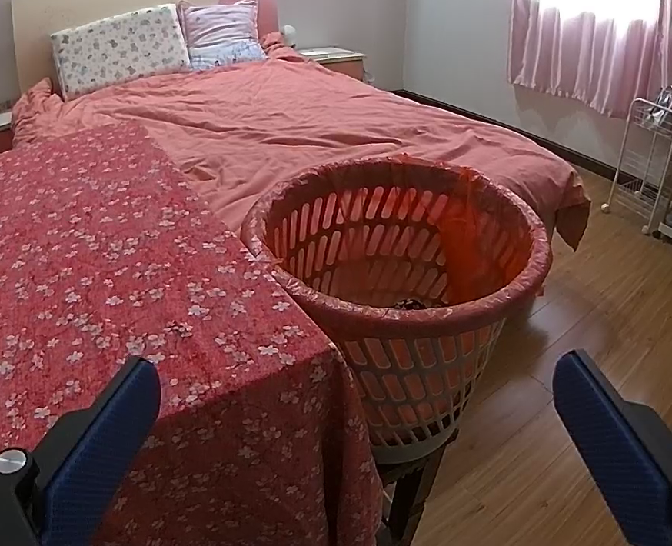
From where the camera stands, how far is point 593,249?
64.79 inches

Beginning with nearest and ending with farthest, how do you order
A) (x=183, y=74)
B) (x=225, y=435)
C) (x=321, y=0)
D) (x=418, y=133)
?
(x=225, y=435) < (x=418, y=133) < (x=183, y=74) < (x=321, y=0)

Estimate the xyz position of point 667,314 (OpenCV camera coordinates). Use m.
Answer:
(1.102, 0.169, 1.305)

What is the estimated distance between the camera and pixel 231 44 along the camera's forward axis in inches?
84.67

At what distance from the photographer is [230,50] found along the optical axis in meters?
2.142

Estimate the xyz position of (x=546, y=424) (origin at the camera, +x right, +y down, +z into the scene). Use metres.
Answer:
(0.498, 0.375, 1.025)

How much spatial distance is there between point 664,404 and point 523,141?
2.838ft

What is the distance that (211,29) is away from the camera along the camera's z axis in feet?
6.928

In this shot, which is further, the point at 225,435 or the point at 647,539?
the point at 225,435

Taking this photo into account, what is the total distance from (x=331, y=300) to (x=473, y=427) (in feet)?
2.810

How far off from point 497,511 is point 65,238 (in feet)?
2.980

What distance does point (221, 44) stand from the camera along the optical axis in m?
2.131

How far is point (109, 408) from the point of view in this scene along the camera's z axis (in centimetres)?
8.8

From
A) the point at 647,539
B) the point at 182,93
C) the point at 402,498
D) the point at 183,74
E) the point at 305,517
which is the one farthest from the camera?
the point at 183,74

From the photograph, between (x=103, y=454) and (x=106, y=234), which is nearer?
(x=103, y=454)

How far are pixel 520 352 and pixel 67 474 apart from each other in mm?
1298

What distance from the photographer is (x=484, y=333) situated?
0.347 m

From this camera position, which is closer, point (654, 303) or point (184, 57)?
point (654, 303)

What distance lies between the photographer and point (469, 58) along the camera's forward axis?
105.44 inches

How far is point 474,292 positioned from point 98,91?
6.396 feet

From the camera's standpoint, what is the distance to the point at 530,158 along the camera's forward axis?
117.7 cm

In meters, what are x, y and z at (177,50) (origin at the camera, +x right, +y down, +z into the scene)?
(-0.779, -1.047, 2.008)

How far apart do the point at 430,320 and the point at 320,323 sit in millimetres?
74
